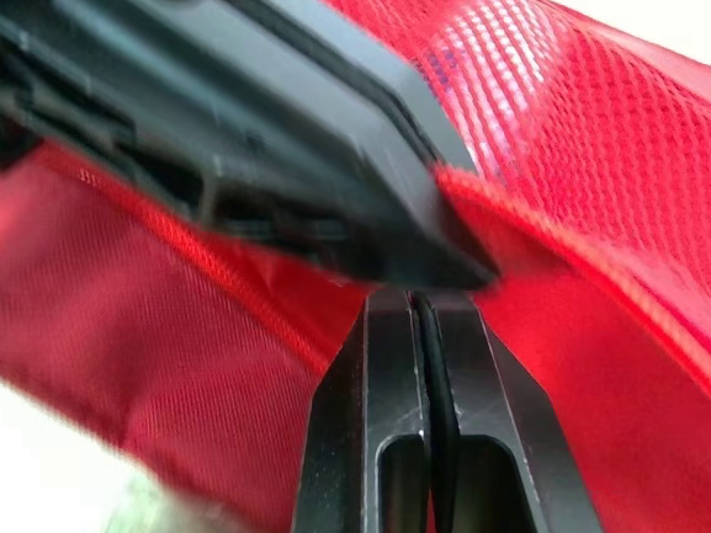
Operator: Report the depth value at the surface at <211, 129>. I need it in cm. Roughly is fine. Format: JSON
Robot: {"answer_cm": 6}
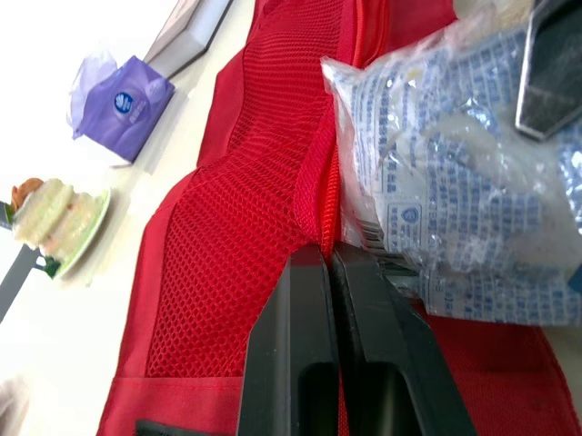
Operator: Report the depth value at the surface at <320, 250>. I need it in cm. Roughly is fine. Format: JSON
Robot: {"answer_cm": 9}
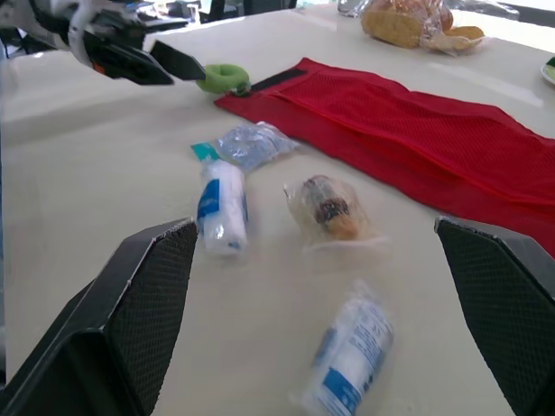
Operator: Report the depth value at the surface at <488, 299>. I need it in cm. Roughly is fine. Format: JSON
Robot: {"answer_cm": 8}
